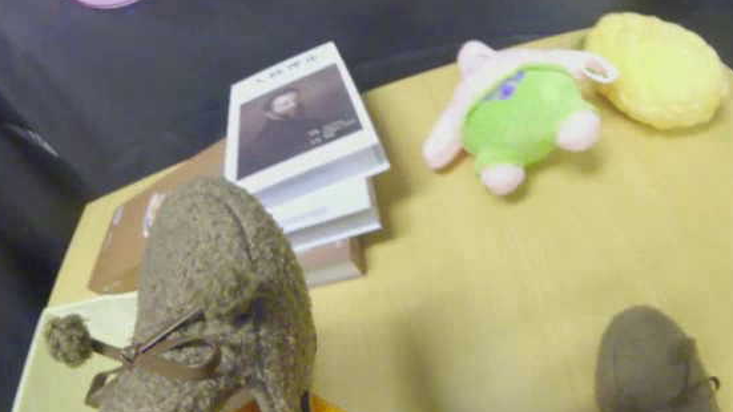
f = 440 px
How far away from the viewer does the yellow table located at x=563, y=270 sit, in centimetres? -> Looks like 36.8 centimetres.
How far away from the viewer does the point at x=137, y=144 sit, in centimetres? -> Looks like 88.7 centimetres.
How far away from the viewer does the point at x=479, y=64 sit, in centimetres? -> Looks like 47.1 centimetres.
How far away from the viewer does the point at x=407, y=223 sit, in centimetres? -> Looks like 46.0 centimetres.
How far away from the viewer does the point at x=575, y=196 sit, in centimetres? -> Looks like 41.3 centimetres.
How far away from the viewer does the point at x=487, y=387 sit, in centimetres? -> Looks like 32.3 centimetres.
